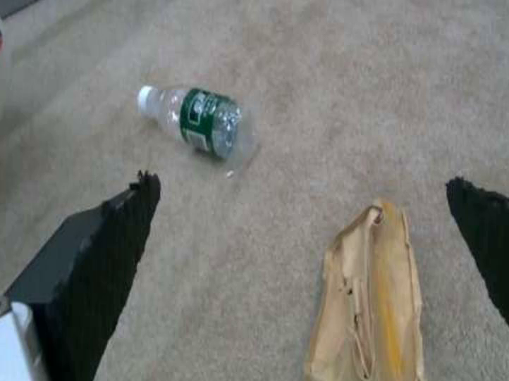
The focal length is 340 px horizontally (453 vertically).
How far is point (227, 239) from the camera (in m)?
0.388
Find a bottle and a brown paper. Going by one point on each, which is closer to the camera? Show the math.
Bottle: at (206, 120), depth ~ 42.5 cm
Brown paper: at (364, 363), depth ~ 24.7 cm
Depths: 24.7 < 42.5
Closer: brown paper
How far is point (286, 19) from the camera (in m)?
0.683
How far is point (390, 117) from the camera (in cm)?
49.6
